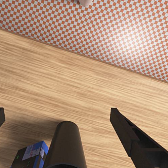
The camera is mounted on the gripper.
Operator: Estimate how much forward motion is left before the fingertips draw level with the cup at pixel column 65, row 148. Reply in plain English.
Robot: Measured along the approach axis, the fingertips are short of the cup at pixel column 65, row 148 by 0.045 meters.
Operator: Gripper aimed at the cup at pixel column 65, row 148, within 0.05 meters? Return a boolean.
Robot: false
